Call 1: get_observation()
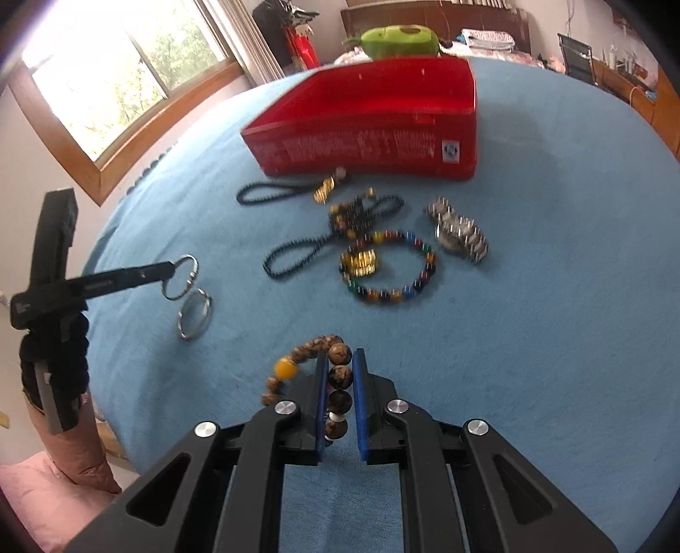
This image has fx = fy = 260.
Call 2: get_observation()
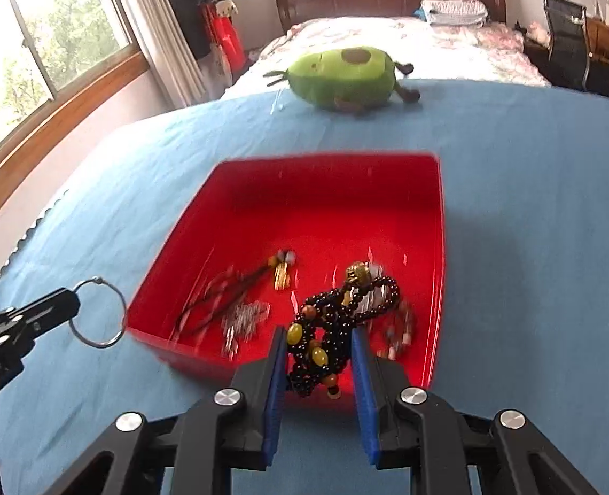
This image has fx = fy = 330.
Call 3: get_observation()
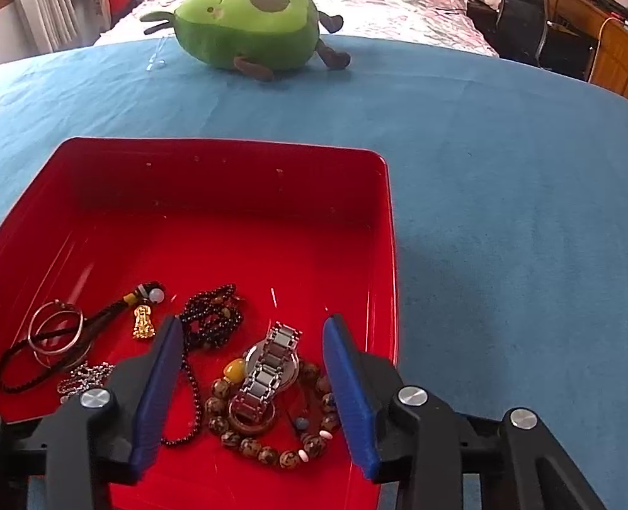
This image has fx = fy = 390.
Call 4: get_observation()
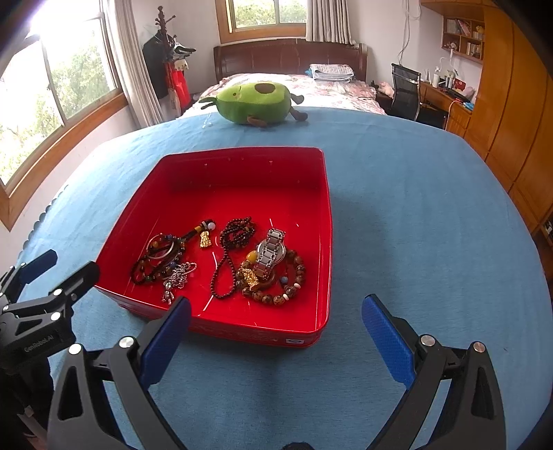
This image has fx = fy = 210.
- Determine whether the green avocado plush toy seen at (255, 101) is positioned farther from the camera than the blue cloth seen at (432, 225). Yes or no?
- Yes
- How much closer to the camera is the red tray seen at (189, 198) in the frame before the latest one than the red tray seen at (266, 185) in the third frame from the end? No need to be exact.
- 9 cm
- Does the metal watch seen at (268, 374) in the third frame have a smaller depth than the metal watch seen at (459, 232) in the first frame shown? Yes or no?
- No
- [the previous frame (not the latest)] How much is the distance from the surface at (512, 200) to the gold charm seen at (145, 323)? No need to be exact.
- Around 32 cm
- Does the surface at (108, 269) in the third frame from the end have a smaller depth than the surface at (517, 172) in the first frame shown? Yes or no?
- No
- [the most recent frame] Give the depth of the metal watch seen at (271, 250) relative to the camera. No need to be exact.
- Around 23 cm
